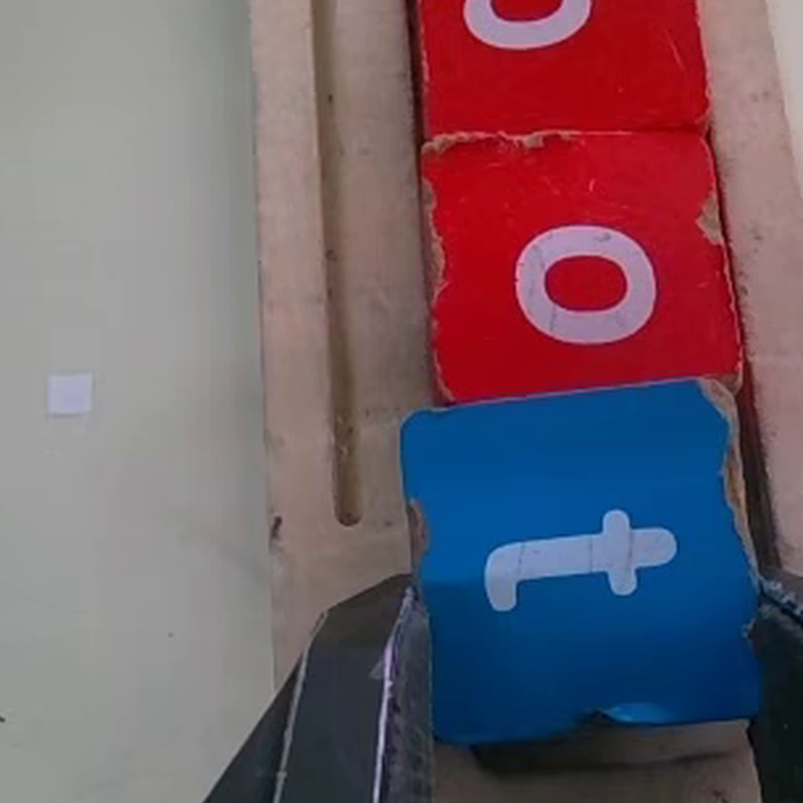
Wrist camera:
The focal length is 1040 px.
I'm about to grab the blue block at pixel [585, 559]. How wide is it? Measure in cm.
~2.9 centimeters.
